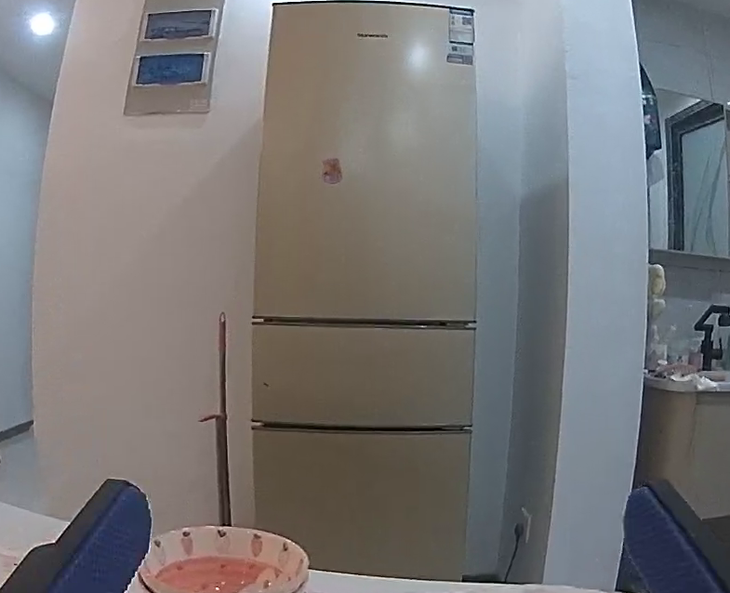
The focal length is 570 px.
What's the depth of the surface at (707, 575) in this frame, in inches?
2.7 in from the camera.
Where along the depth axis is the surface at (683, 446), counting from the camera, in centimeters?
135.4 cm.
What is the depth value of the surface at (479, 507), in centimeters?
Maybe 178.6 cm.
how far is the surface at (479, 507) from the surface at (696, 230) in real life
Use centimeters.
Just about 126.0 cm.
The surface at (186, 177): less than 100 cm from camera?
no
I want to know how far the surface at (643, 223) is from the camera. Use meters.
The surface at (643, 223) sits about 1.385 m away.
